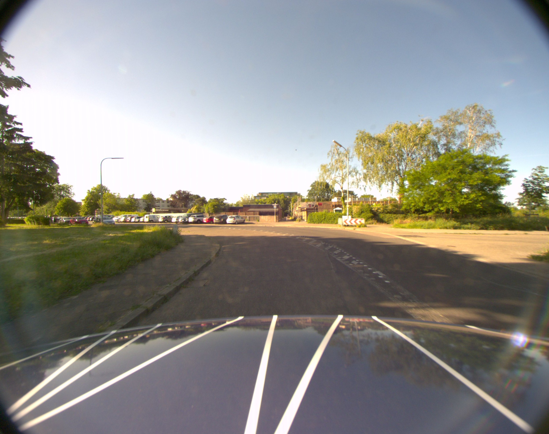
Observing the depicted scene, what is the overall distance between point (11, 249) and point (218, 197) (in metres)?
42.1

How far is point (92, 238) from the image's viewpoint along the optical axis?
37.1ft

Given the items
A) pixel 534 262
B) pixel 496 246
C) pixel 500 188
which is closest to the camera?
pixel 534 262

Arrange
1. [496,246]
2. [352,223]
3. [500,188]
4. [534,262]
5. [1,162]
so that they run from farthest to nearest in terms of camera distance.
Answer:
[1,162] > [352,223] > [500,188] > [496,246] > [534,262]

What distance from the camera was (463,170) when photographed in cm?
1536

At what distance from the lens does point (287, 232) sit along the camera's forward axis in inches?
617

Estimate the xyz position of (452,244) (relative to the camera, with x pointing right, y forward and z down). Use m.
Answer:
(8.72, 9.48, 1.25)

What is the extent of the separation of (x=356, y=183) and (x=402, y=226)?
325 inches

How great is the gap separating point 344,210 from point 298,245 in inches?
713

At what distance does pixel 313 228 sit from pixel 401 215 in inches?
454

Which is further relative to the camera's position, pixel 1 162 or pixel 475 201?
pixel 1 162

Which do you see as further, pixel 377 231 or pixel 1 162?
pixel 1 162

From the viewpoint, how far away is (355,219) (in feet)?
66.2

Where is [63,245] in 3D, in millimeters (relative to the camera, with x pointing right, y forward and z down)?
(-9456, 8588, 1191)

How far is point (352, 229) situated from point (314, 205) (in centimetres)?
1536

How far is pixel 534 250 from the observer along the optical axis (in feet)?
27.0

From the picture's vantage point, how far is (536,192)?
630 inches

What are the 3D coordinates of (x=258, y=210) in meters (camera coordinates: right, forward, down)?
(-3.38, 38.16, -1.61)

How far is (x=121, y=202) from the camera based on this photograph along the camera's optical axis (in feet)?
227

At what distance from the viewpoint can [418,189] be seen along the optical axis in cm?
1748

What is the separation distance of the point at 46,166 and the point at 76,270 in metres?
44.9

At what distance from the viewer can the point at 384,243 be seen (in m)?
10.2

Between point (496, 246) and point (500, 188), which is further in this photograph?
point (500, 188)
